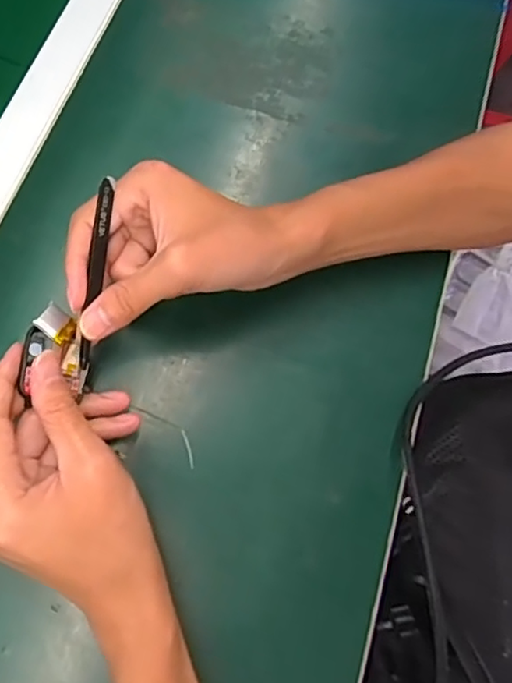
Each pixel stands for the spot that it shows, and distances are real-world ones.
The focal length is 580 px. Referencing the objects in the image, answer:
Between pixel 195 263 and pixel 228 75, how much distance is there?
0.728ft

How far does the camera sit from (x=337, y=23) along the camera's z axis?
1.554 feet

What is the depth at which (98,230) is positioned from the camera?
1.001ft

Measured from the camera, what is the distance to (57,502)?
277 mm

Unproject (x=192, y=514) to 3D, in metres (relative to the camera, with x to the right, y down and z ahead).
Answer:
(-0.044, 0.095, 0.362)

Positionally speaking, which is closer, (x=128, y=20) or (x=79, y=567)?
(x=79, y=567)

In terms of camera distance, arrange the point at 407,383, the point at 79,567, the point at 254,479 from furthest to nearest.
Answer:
the point at 407,383 > the point at 254,479 > the point at 79,567

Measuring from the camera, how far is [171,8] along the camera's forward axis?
444 mm

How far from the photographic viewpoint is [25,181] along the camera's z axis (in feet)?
1.255

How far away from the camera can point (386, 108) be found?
0.458 meters

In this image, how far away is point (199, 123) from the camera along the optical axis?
1.398ft

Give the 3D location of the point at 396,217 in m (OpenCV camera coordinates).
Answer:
(0.075, -0.079, 0.366)

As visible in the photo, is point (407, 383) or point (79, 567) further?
point (407, 383)

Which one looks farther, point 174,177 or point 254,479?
point 254,479

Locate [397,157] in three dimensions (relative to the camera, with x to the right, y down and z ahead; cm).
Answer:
(9.7, -14.3, 45.4)

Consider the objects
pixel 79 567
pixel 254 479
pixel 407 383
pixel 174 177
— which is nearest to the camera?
pixel 79 567

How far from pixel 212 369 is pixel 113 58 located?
0.836 feet

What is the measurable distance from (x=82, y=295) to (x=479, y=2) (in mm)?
437

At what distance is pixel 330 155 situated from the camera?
441 mm

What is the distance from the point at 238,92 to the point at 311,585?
33.5 centimetres

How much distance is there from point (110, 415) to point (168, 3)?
0.345m

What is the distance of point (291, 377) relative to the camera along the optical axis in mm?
393

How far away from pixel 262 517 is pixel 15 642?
153 millimetres
